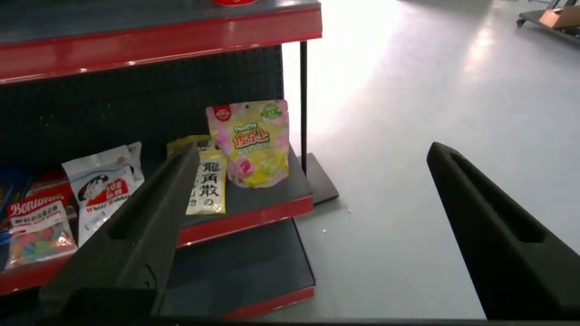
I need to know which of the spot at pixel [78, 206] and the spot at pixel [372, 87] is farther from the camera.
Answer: the spot at pixel [372, 87]
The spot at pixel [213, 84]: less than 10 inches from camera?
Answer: no
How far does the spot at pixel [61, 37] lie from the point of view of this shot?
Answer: 13.2 inches
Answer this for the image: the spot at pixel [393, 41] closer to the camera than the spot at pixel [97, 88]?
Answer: no
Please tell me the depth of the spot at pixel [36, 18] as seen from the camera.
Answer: 15.4 inches
